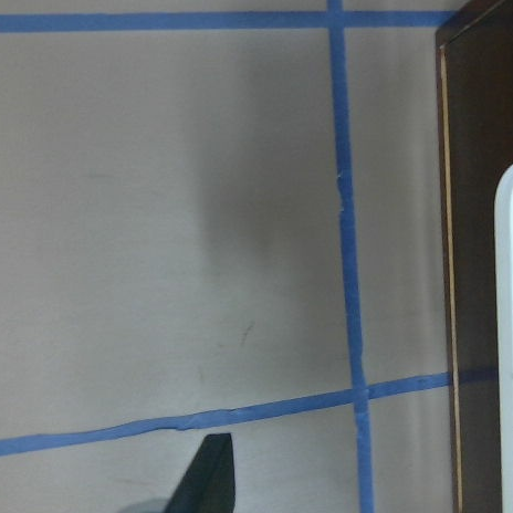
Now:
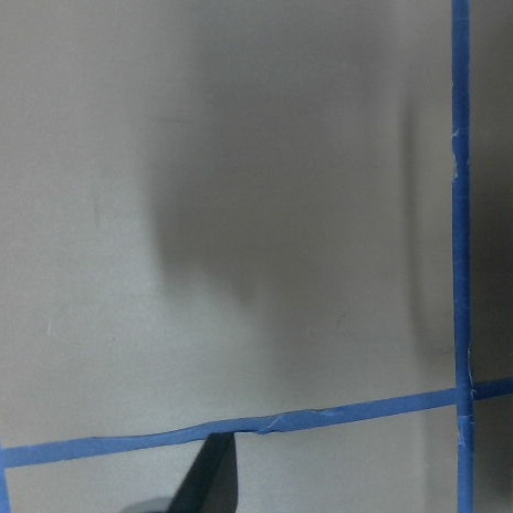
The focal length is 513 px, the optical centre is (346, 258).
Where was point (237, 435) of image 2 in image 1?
[159, 431]
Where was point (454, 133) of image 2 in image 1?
[339, 174]
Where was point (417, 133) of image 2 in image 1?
[306, 176]
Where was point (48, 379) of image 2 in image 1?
[0, 386]
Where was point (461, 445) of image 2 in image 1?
[359, 438]
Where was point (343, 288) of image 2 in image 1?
[248, 306]
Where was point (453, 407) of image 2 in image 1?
[351, 405]
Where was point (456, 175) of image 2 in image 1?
[342, 209]
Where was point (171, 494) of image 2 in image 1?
[106, 482]
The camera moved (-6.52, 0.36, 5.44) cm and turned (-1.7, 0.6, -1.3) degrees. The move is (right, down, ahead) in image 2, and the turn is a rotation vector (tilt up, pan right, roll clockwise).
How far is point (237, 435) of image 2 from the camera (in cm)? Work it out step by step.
In image 1: (159, 431)
Lens distortion: small
Without the rotation = (159, 431) rotated by (1.7, -0.6, 1.3) degrees = (151, 411)
Disparity in x = 151 - 237 = -86 px
Pixels from centre = 151 - 346 = -195 px
Depth = (focal length × move right - pixels from centre × move ahead) / disparity = (513 × (-6.52) - (-195) × 5.44) / (-86) = (-3344.76 - (-1060.8)) / (-86) = -2283.96 / (-86) = 26.6 cm
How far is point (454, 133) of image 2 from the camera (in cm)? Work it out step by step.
In image 1: (339, 174)
Lens distortion: small
Without the rotation = (339, 174) rotated by (1.7, -0.6, 1.3) degrees = (336, 158)
Disparity in x = 336 - 454 = -118 px
Pixels from centre = 336 - 346 = -10 px
Depth = (focal length × move right - pixels from centre × move ahead) / disparity = (513 × (-6.52) - (-10) × 5.44) / (-118) = (-3344.76 - (-54.4)) / (-118) = -3290.36 / (-118) = 27.9 cm
